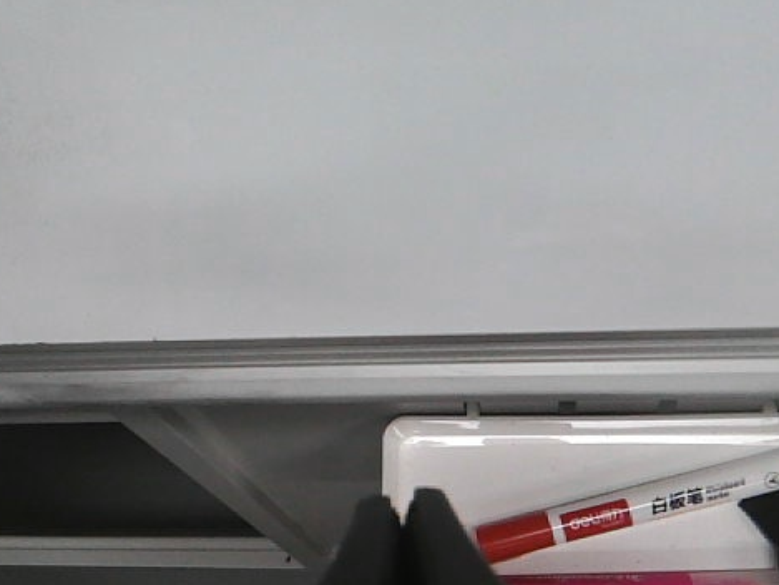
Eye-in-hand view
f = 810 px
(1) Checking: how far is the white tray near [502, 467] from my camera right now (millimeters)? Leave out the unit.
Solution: 353
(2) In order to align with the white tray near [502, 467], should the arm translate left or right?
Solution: right
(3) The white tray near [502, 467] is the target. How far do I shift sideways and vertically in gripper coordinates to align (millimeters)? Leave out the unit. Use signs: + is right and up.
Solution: [44, -107]
